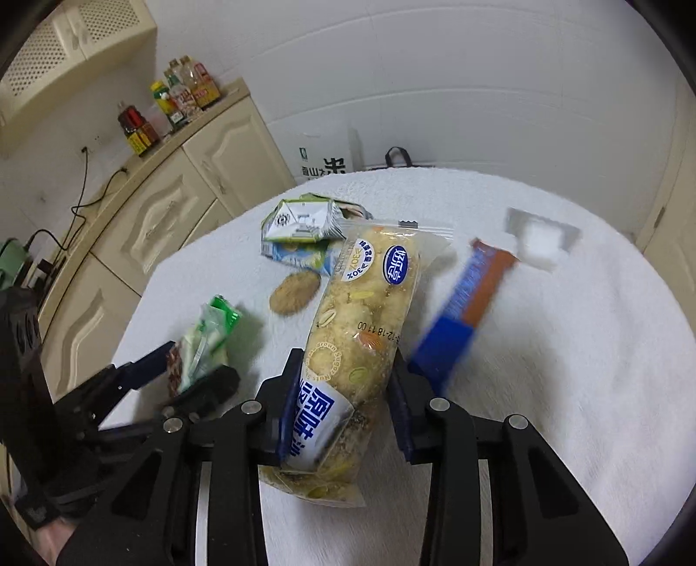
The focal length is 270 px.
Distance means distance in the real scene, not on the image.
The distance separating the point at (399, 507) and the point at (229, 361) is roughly 5 inches.
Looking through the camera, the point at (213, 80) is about 28 inches away.
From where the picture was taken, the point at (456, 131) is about 29 inches away.
